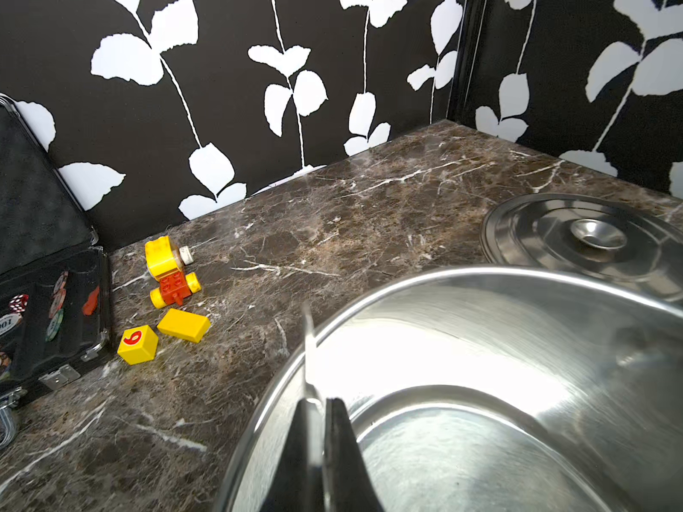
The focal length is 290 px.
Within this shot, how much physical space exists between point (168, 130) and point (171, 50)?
0.108 m

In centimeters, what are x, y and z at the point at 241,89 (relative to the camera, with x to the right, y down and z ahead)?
(-17.7, -27.4, 48.5)

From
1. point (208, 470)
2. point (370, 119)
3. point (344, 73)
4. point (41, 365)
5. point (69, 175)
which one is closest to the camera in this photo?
point (208, 470)

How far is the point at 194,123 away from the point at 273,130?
0.479ft

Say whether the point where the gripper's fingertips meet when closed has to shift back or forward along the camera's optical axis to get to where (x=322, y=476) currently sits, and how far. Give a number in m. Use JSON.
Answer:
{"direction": "back", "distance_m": 0.025}

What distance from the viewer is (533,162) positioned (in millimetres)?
588

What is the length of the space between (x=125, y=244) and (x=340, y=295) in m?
0.410

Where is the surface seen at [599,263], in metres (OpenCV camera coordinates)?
(0.322, 0.008, 0.384)

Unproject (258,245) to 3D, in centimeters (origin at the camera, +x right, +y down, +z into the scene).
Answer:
(-13.8, -1.7, 46.0)

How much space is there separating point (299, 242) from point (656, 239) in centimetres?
48.6

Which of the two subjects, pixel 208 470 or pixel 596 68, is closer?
pixel 208 470

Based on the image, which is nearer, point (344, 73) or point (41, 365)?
point (41, 365)

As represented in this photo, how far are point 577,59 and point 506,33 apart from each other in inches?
6.31

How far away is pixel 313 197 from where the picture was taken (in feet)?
1.793

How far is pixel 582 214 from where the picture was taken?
17.44 inches

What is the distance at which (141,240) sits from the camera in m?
0.505

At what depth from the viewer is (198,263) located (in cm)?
43.4

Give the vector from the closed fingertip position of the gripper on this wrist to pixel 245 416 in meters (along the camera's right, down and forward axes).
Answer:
(-0.090, 0.101, 0.186)

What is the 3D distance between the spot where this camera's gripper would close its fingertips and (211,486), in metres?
0.229

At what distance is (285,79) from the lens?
0.519 m

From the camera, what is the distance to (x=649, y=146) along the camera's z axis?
55.0 cm

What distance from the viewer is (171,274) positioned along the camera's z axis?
0.377 metres

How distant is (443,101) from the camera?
0.782m

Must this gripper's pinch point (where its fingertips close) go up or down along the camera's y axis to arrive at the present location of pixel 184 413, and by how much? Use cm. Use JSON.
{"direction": "down", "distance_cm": 10.2}

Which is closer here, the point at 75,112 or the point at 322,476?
the point at 322,476

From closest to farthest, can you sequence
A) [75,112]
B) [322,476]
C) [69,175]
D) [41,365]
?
[322,476] < [41,365] < [75,112] < [69,175]

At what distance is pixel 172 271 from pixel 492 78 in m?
0.807
